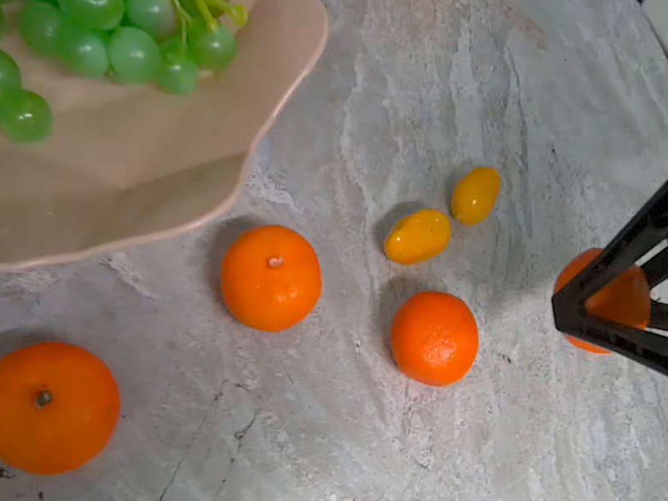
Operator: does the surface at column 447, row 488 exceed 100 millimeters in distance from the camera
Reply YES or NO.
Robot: YES
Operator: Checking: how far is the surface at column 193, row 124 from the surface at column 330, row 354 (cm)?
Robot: 10.7
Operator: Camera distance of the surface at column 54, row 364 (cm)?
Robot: 19.9
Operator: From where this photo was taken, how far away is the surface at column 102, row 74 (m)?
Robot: 0.271
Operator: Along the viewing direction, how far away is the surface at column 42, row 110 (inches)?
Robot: 9.7
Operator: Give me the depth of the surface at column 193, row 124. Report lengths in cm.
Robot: 25.1
